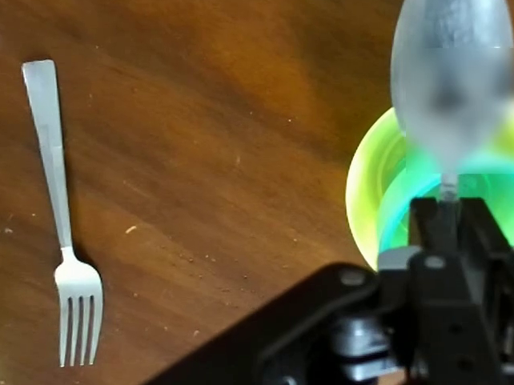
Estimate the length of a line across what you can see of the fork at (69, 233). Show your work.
Physical span ≈ 19.3 cm
Opposite edges: (47, 60), (86, 365)
Span in the image = √((86 - 47)² + (365 - 60)²) = 307 px
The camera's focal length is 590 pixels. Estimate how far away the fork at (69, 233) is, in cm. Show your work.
Distance from the camera = focal length × physical span / span in the image = 590 × 19.3 / 307 = 37.1 cm
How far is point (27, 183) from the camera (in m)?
0.360
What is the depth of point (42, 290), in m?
0.371
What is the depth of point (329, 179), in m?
0.358
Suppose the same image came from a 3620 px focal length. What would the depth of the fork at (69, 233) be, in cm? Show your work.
Distance from the camera = focal length × physical span / span in the image = 3620 × 19.3 / 307 = 227.6 cm
